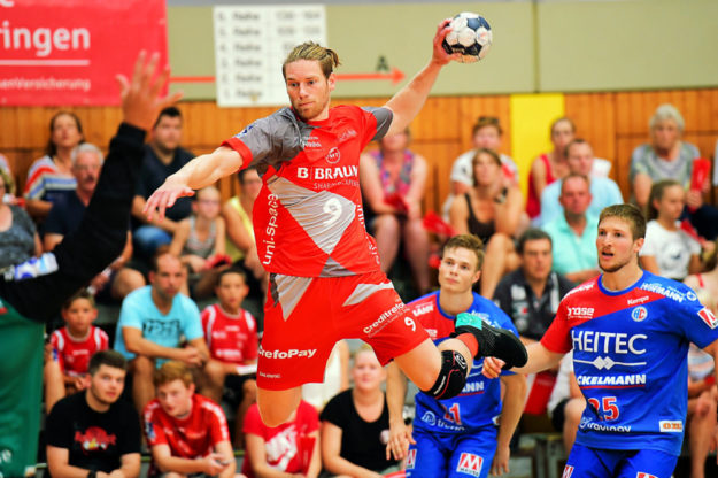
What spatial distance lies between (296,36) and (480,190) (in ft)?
13.0

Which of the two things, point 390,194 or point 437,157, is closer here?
point 390,194

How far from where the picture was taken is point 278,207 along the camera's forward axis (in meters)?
9.87

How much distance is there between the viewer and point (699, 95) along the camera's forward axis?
23000 mm

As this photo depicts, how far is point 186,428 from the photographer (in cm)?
1483

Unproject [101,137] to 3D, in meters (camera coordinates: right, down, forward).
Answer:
(-2.99, -1.18, 21.44)

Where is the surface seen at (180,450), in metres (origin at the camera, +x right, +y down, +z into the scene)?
(-1.43, 1.70, 14.82)

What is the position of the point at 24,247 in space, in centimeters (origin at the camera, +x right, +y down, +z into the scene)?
(-290, 7, 1599)

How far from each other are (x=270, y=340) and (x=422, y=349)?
0.84 metres

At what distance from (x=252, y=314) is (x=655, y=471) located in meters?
8.03

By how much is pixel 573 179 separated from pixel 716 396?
334cm

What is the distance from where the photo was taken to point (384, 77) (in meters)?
22.1

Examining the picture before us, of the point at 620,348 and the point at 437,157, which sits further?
the point at 437,157

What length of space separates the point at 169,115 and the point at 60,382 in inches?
173

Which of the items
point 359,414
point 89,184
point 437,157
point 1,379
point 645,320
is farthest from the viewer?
point 437,157

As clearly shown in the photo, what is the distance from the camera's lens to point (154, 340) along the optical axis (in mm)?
16328

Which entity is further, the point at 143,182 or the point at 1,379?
the point at 143,182

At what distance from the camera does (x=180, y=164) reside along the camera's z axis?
19.3m

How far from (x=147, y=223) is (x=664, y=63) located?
24.7ft

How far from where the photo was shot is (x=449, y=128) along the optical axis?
891 inches

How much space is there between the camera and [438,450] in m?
12.1

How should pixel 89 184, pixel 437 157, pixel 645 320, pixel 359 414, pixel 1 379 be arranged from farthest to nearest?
1. pixel 437 157
2. pixel 89 184
3. pixel 359 414
4. pixel 645 320
5. pixel 1 379

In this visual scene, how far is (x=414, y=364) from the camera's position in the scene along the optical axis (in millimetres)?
9891
